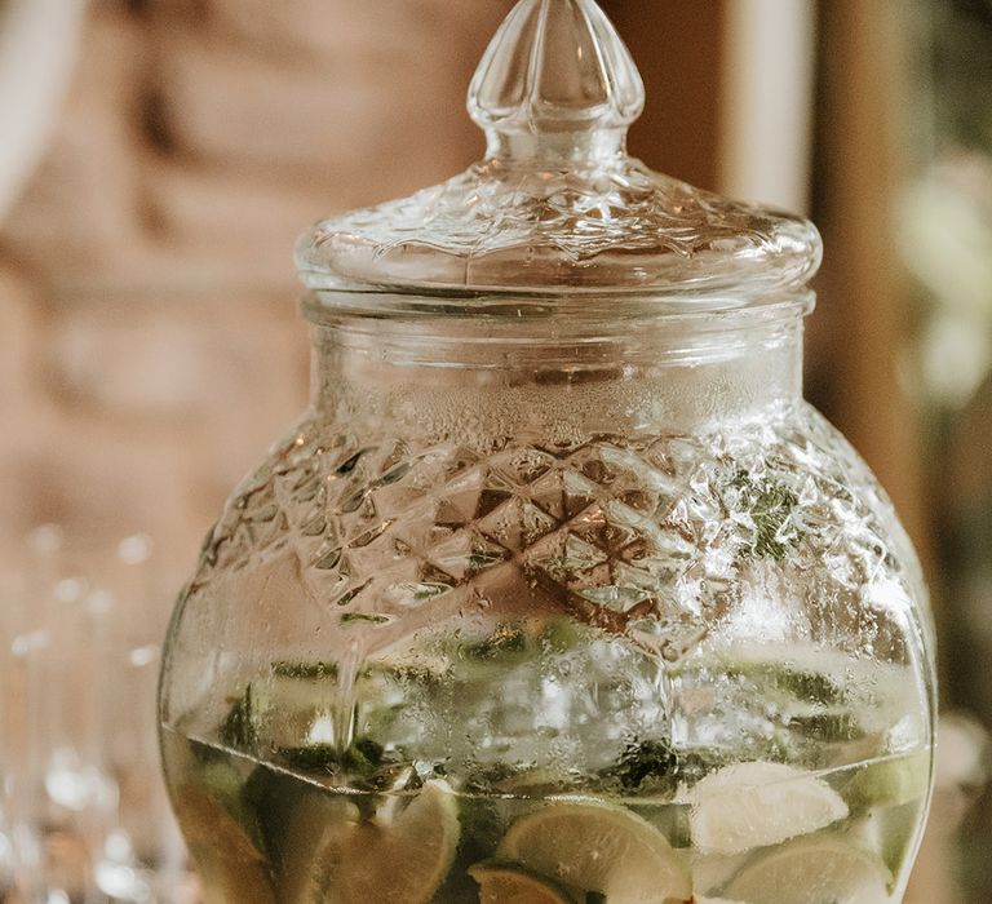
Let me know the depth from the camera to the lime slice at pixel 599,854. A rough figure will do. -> It's about 23 in away.
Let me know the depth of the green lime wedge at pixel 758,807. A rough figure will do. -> It's about 24 in away.
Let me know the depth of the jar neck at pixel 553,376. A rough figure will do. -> It's about 25 in away.
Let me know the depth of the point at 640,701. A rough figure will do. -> It's about 24 in away.
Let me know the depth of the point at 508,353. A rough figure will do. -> It's about 25 in away.
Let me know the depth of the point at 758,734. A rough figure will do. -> It's about 24 in away.
